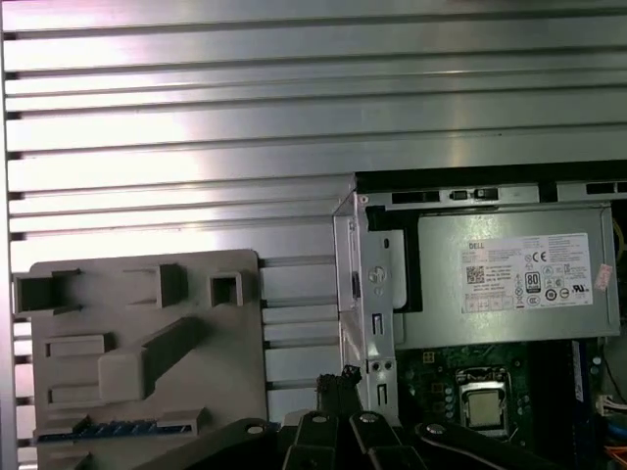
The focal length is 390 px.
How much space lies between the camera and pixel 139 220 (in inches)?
14.90

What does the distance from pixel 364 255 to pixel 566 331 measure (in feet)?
0.43

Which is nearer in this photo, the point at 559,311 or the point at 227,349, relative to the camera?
the point at 559,311

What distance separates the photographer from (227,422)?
0.37 meters

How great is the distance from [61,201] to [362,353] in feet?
1.10

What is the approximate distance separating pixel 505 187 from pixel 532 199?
1.7 cm

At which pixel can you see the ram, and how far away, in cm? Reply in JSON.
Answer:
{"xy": [109, 427], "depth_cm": 35.4}

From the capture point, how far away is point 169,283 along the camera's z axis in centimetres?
35.0

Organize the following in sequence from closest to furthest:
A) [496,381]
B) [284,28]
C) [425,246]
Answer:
1. [425,246]
2. [496,381]
3. [284,28]

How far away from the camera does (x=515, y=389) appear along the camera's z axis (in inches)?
14.31

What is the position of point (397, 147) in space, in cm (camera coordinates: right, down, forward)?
(8.4, -9.2, 38.5)

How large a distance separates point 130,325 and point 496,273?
1.050ft

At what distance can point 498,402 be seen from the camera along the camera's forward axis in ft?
1.18

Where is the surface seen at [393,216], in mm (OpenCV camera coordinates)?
(45, -13, 214)

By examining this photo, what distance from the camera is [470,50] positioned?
38.9 centimetres

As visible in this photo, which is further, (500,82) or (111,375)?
(500,82)

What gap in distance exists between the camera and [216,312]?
0.37m

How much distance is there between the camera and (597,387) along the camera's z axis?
1.191 ft
